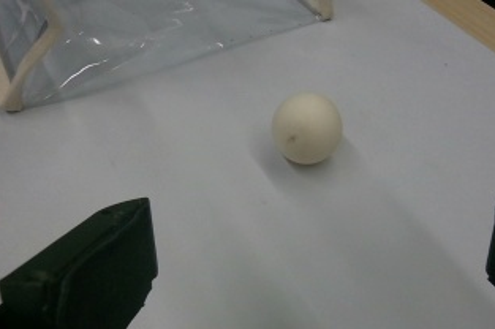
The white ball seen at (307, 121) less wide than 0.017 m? nope
